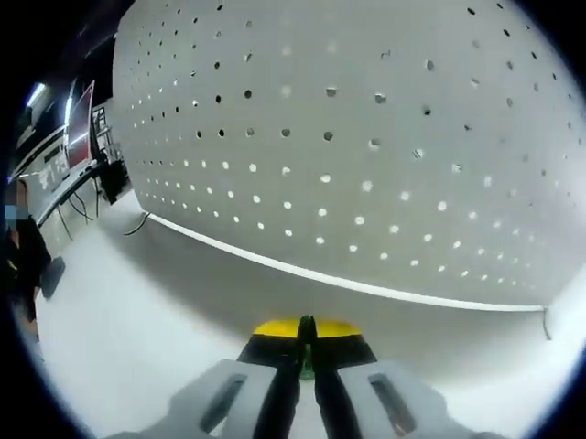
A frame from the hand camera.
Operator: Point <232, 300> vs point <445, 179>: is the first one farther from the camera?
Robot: Yes
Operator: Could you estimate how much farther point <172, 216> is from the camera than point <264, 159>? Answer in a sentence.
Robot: Relative to the camera, point <172, 216> is deeper than point <264, 159> by 9.2 centimetres.
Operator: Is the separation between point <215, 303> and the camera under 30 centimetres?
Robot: Yes
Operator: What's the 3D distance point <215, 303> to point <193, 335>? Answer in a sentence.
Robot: The Euclidean distance from point <215, 303> to point <193, 335> measures 3.8 centimetres.
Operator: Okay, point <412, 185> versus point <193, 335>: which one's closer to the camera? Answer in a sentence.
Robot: Comparing point <412, 185> with point <193, 335>, the nearer to the camera is point <412, 185>.
